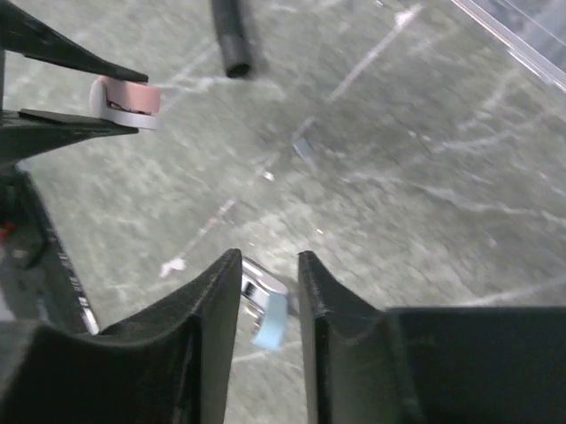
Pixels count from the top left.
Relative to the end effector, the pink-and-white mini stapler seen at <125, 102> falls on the left.
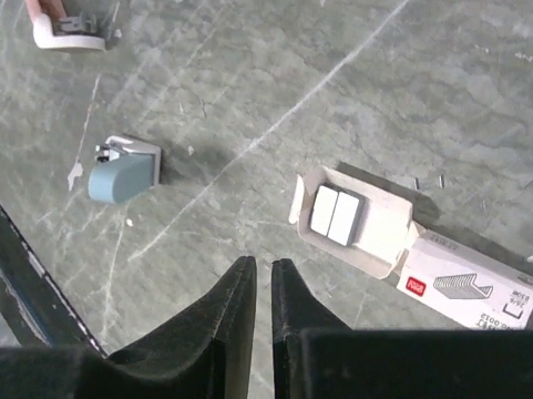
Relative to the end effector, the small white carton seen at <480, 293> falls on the right.
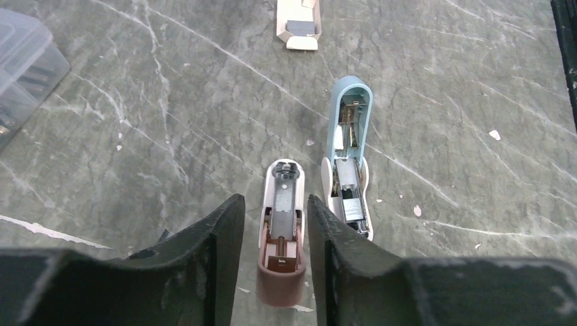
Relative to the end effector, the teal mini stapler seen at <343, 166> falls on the right.
